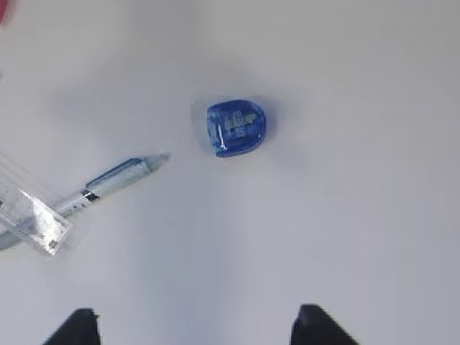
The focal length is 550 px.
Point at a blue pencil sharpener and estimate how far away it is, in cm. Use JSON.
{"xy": [235, 121], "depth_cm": 37.1}
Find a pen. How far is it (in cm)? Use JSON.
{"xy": [133, 169], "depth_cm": 38.6}
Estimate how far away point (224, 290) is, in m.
0.382
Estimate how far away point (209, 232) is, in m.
0.386
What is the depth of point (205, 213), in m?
0.387
